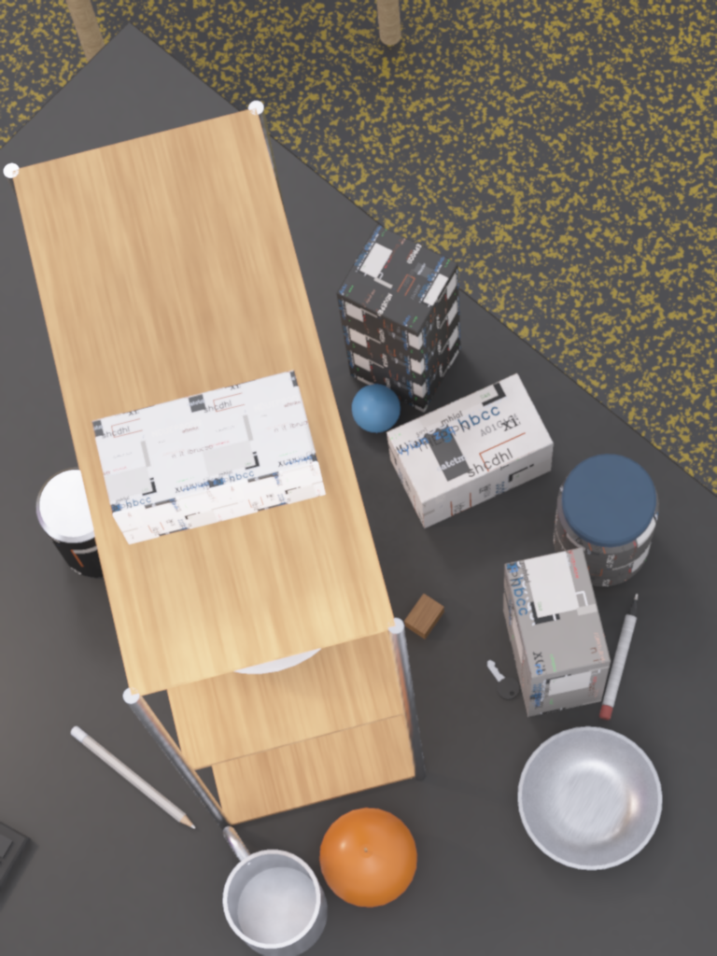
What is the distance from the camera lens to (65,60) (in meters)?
2.965

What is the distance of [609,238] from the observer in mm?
2844

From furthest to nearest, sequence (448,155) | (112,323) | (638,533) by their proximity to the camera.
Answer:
(448,155), (638,533), (112,323)

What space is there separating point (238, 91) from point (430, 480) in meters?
1.182

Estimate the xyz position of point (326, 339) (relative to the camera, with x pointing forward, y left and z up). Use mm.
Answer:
(2021, 29, 126)

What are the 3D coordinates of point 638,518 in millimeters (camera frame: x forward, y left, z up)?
(1817, -229, -33)

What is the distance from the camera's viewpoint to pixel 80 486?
6.111 ft

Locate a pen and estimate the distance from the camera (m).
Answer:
(619, 662), 1.907 m

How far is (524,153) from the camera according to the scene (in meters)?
2.887

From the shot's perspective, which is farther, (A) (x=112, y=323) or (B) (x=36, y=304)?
(B) (x=36, y=304)

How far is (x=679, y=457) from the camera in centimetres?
275.1

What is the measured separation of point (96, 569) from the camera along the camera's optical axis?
1934 mm

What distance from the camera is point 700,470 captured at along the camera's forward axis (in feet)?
9.004

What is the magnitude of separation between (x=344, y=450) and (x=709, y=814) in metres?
0.621

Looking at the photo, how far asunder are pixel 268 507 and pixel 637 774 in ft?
1.945

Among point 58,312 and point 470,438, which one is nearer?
point 58,312

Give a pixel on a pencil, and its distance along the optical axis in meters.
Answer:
(131,776), 1.902 meters

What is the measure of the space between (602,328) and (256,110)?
1.363 m

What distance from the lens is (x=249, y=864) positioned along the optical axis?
181.7cm
